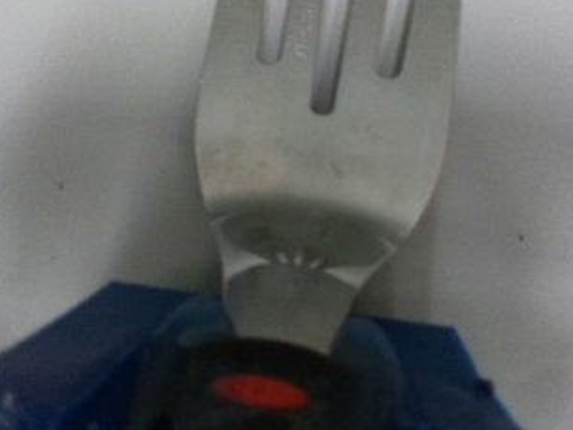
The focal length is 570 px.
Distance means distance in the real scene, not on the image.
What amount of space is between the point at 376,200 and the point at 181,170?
0.108 ft

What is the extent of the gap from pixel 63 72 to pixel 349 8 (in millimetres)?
51

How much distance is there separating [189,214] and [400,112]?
0.039 m

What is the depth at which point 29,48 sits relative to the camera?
10.4cm

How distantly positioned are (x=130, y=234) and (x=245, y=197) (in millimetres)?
21

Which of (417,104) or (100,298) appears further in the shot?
(417,104)

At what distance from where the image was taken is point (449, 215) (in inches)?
3.74

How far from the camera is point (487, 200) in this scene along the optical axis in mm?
95

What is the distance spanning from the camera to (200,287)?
9.4cm

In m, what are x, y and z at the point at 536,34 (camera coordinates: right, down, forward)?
(0.044, -0.032, 0.101)

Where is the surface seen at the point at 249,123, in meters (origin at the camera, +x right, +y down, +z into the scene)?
(-0.006, -0.015, 0.094)

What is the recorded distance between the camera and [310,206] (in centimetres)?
9.0

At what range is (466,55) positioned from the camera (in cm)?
10.0

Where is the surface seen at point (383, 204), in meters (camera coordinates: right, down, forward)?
(0.015, -0.002, 0.091)

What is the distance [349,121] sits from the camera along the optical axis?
0.310 feet

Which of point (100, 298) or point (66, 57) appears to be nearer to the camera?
point (100, 298)

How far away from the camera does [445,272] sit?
93 millimetres

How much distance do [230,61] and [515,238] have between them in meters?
0.056

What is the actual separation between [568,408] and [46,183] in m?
0.092

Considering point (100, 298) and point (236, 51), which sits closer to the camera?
point (100, 298)

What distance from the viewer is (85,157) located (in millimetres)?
100
